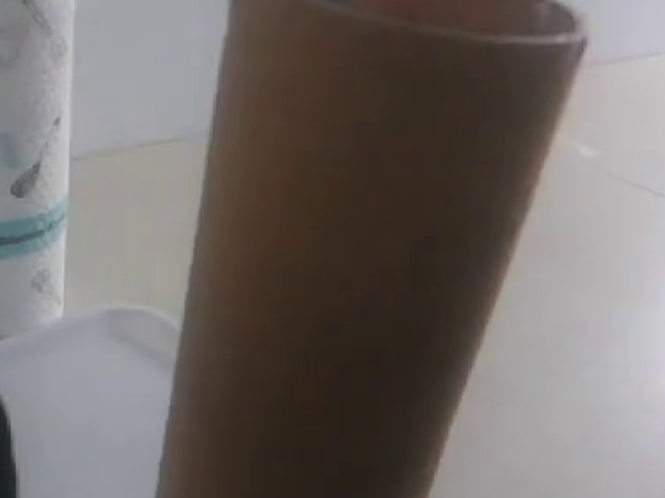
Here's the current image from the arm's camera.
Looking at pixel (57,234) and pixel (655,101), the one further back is pixel (655,101).
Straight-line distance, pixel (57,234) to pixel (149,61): 28cm.
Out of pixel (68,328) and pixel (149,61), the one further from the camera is pixel (149,61).
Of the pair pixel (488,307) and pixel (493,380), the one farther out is pixel (493,380).
